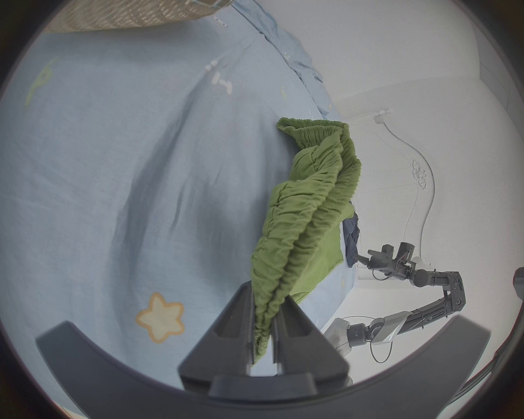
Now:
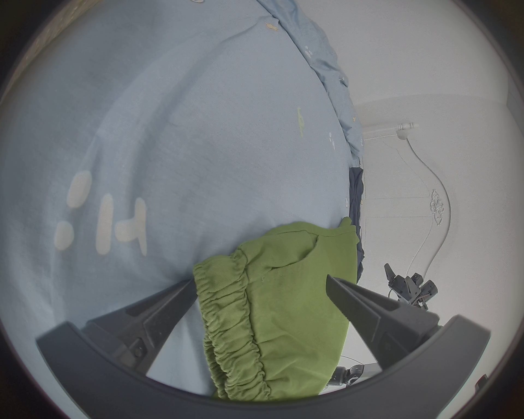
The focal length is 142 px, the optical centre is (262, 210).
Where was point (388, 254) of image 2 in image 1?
[381, 222]
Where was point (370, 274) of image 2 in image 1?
[368, 243]
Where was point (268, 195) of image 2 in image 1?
[271, 111]
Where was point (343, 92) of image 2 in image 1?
[317, 85]
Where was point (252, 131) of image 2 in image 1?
[261, 85]
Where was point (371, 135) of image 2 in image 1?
[351, 124]
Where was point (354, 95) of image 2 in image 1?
[333, 93]
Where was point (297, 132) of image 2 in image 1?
[283, 96]
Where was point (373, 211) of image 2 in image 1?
[361, 187]
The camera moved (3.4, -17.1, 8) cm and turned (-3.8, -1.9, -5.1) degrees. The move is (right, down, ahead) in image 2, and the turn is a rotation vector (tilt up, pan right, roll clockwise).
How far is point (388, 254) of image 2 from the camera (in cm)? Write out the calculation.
Match in image 1: (381, 222)
Lens distortion: too large to triangulate
Depth ≈ 67.1 cm
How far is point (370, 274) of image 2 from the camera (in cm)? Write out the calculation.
Match in image 1: (368, 243)
Lens distortion: too large to triangulate
Depth ≈ 71.1 cm
